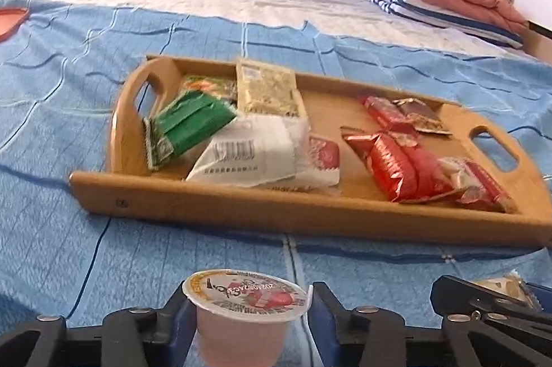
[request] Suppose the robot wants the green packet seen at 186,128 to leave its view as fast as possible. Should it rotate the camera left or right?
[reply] right
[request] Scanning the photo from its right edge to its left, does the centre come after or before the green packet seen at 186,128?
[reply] before
